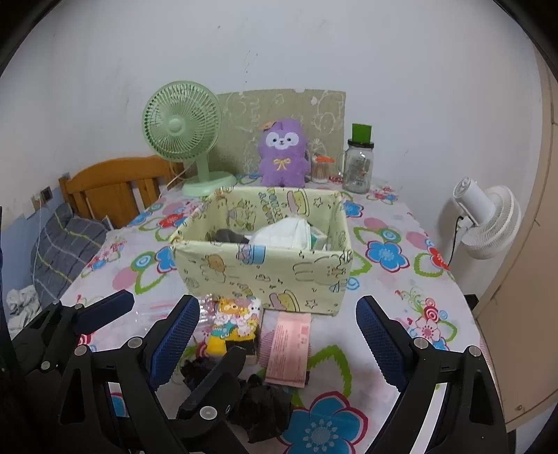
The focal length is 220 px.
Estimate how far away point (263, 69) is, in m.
0.496
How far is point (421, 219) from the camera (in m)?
0.694
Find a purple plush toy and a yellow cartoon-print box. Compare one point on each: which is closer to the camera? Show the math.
Purple plush toy: at (283, 166), depth ≈ 53.7 cm
Yellow cartoon-print box: at (287, 279), depth ≈ 21.4 cm
Compare the depths: 21.4 < 53.7
Closer to the camera: yellow cartoon-print box
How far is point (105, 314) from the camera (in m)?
0.109
